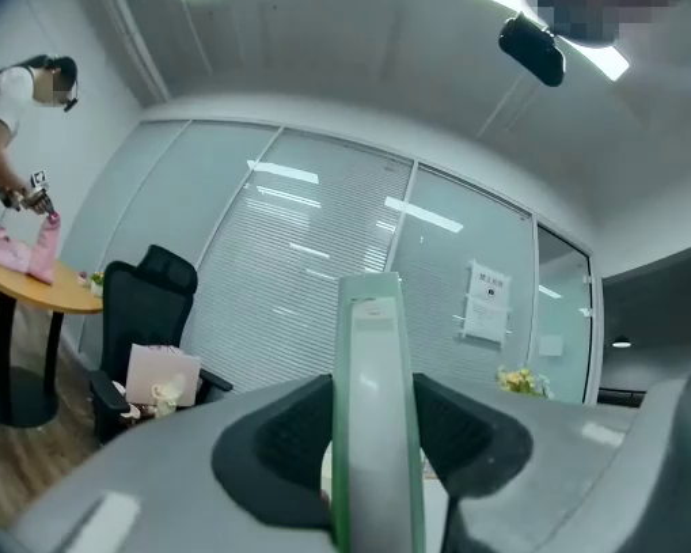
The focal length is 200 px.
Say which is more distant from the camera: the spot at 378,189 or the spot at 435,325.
The spot at 378,189.
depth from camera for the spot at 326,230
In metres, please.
1.16 m.
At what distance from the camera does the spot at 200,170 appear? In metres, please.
1.28 m.
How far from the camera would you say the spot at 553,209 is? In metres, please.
1.25 m.
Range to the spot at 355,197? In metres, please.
1.22 m.
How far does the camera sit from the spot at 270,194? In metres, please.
1.22 m.
